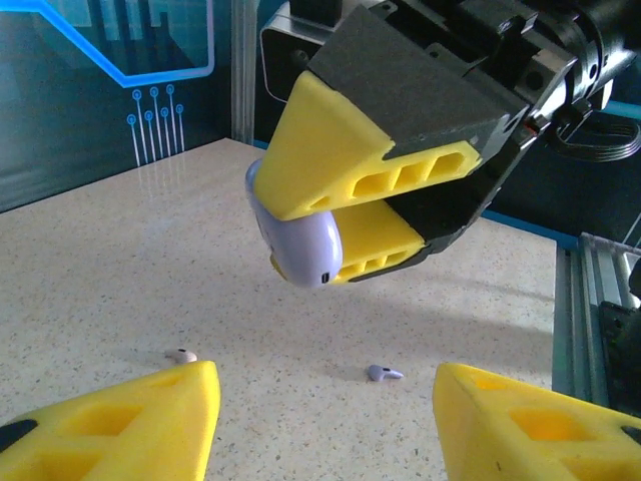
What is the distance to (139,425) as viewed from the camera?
63mm

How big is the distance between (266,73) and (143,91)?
583mm

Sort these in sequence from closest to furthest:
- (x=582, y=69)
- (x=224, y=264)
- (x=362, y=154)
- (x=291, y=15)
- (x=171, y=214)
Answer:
(x=362, y=154) → (x=582, y=69) → (x=291, y=15) → (x=224, y=264) → (x=171, y=214)

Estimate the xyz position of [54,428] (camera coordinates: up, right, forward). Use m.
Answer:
(-0.030, -0.042, 0.062)

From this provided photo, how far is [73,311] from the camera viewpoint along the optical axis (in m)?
0.40

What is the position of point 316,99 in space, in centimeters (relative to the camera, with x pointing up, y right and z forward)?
(3.7, -0.1, 10.3)

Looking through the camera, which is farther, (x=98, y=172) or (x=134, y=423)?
(x=98, y=172)

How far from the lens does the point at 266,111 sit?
0.89 metres

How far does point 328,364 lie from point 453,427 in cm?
30.9

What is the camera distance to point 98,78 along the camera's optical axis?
601mm

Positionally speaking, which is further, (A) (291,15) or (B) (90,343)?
(B) (90,343)

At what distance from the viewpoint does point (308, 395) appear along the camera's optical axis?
34.6cm

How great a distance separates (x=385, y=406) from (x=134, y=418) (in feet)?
1.02

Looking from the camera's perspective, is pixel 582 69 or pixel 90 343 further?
pixel 90 343

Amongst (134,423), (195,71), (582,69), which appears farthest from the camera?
(195,71)

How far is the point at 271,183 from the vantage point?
11.3cm

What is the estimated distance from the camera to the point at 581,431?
6.4 cm

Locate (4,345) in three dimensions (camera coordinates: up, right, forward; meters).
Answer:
(-0.097, -0.291, 0.356)

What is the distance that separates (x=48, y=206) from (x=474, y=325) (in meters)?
0.60

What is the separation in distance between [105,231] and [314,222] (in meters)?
0.50

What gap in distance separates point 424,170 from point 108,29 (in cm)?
66.5

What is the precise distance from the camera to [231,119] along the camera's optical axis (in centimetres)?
89.9

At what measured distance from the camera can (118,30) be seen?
60.3 centimetres
